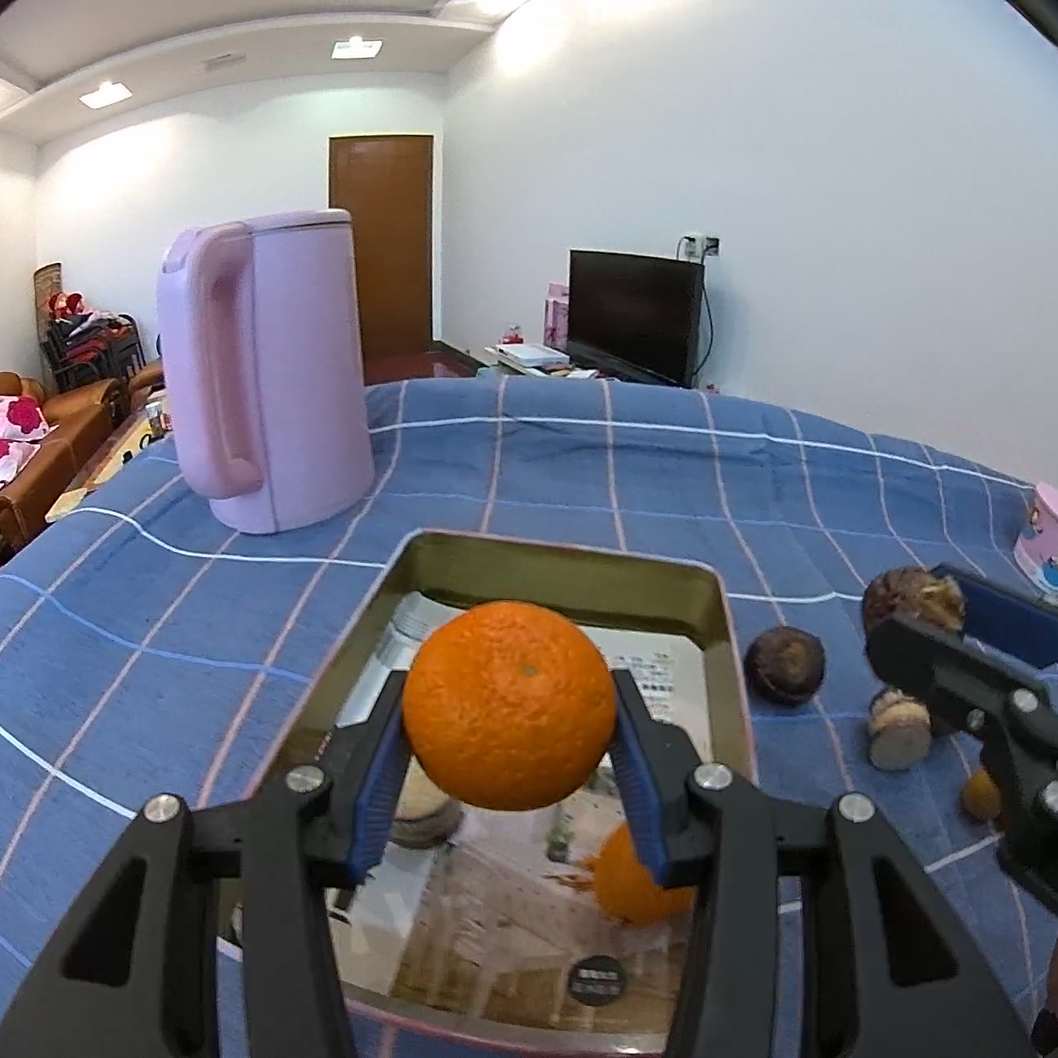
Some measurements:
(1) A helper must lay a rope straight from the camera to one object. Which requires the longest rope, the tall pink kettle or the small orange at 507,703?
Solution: the tall pink kettle
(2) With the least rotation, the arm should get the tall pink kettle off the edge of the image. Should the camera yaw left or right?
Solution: right
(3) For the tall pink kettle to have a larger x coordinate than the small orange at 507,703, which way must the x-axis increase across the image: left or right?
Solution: left
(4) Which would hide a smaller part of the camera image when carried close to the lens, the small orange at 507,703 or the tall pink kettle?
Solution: the small orange
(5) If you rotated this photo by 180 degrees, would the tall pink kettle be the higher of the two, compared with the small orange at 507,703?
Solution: no
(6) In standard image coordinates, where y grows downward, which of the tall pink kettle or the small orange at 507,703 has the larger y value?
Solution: the small orange
